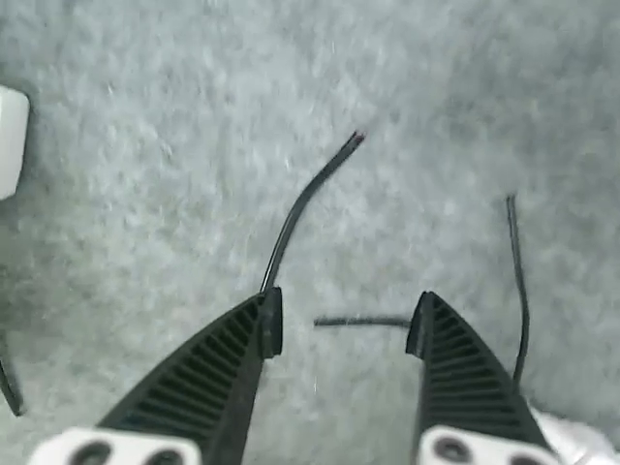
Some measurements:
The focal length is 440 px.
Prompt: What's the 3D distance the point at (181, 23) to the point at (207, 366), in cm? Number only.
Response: 14.8

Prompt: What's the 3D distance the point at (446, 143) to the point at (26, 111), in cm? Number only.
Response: 18.8

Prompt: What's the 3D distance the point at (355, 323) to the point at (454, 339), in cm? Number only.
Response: 12.5

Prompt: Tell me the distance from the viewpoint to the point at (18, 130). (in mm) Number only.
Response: 194

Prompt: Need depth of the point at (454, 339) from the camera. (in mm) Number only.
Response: 107

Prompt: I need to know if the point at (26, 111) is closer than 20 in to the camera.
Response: yes

